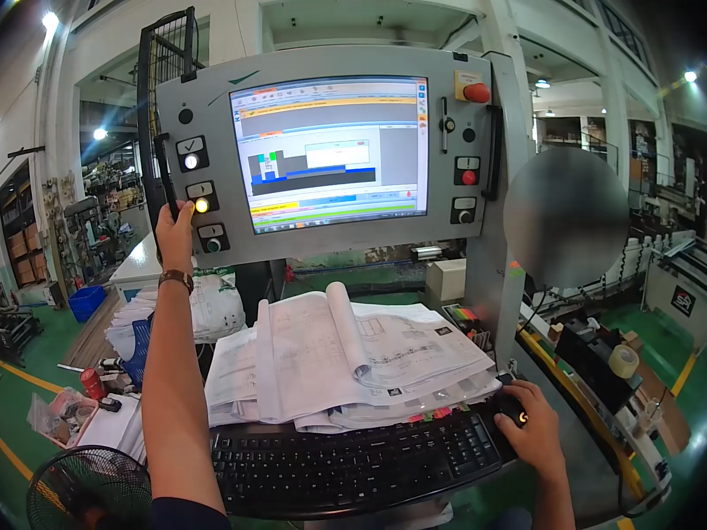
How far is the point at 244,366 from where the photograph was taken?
48.5 centimetres

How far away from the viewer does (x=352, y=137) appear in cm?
43.5

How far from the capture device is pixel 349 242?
1.734 ft

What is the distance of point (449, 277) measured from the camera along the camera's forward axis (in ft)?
4.970

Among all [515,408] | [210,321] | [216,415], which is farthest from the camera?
[210,321]

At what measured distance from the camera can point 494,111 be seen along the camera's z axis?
42.4 centimetres

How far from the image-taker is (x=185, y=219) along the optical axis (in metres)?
0.380

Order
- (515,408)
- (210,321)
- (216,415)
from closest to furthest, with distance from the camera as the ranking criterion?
1. (515,408)
2. (216,415)
3. (210,321)

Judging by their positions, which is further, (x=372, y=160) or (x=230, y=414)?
(x=372, y=160)

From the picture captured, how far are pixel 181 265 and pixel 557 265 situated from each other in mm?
2775

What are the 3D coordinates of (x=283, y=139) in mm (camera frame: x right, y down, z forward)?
(-117, -214, 418)

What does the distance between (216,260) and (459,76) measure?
592 mm

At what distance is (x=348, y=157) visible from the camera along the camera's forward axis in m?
0.453

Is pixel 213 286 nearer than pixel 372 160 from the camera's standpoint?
No

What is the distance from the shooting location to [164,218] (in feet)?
1.234

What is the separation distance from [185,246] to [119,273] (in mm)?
1865

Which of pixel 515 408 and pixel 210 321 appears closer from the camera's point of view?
pixel 515 408

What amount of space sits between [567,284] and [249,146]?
2.793 metres

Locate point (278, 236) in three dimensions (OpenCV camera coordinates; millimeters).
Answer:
(-149, -57, 531)

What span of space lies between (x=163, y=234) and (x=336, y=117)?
1.139ft

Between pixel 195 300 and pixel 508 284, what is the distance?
0.776m

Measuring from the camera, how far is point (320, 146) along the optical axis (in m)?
0.436

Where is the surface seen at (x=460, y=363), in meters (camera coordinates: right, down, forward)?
(0.203, 0.185, 0.462)
